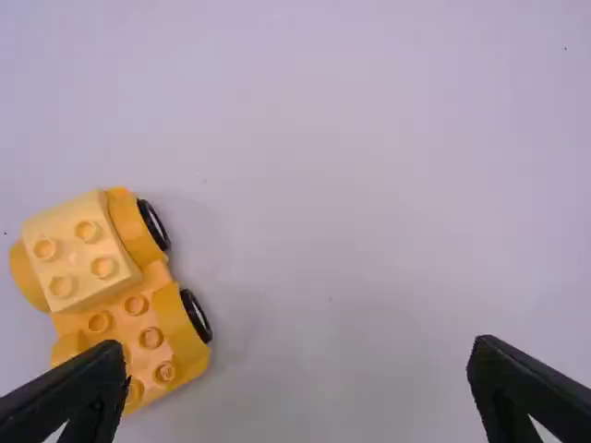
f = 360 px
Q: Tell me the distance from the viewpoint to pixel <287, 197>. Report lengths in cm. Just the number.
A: 19.8
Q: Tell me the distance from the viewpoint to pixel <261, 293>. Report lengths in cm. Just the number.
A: 18.4
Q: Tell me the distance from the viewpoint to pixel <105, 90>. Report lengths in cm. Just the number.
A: 20.3
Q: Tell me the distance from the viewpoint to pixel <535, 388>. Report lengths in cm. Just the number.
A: 6.9
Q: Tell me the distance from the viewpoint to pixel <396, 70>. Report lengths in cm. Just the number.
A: 22.7
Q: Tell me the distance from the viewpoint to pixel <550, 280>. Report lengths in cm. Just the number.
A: 20.2
